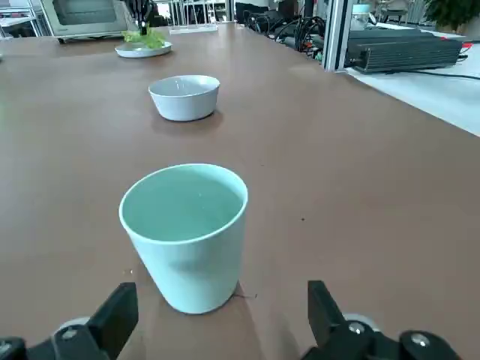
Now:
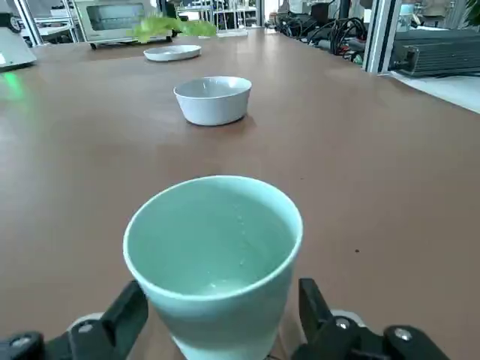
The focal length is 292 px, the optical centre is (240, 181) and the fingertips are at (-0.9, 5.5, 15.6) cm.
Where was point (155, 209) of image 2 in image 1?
[141, 191]
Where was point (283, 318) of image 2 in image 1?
[240, 269]
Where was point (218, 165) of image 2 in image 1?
[191, 155]
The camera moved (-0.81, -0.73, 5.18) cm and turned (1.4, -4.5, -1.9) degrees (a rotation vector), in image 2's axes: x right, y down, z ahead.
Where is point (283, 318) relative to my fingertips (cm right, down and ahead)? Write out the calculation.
In image 1: (240, 269)
Lens distortion: small
With the camera's turn undone = (240, 269) rotated by (-1.4, 4.5, 1.9) degrees = (260, 277)
Shift in y = 277 − 318 = -41 px
Pixels from centre = 277 − 181 = 96 px
Depth = (focal length × move down − pixels from centre × move ahead) / shift = (292 × (-0.73) − 96 × 5.18) / (-41) = (-213.16 − 497.28) / (-41) = -710.44 / (-41) = 17.3 cm
Right of the camera = (x − centre x) × depth / focal length = (283 − 240) × 17.3 / 292 = 2.5 cm
Down from the camera = (y − centre y) × depth / focal length = (318 − 181) × 17.3 / 292 = 8.1 cm
From the fingertips = (right, down, depth) − fingertips = (2.5, 8.1, 17.3) − (-0.9, 5.5, 15.6) = (3.4, 2.6, 1.7) cm
Between the fingers? no
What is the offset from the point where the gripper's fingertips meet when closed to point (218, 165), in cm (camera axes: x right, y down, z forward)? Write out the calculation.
In image 1: (191, 155)
Lens distortion: small
With the camera's turn undone = (191, 155) rotated by (-1.4, 4.5, 1.9) degrees = (215, 161)
Shift in y = 161 − 165 = -4 px, too small to triangulate
Depth by eye ≈ 33.3 cm
Right of the camera = (x − centre x) × depth / focal length = (218 − 240) × 33.3 / 292 = -2.5 cm
Down from the camera = (y − centre y) × depth / focal length = (165 − 181) × 33.3 / 292 = -1.8 cm
From the fingertips = (right, down, depth) − fingertips = (-2.5, -1.8, 33.3) − (-0.9, 5.5, 15.6) = (-1.6, -7.3, 17.7) cm
Between the fingers? no
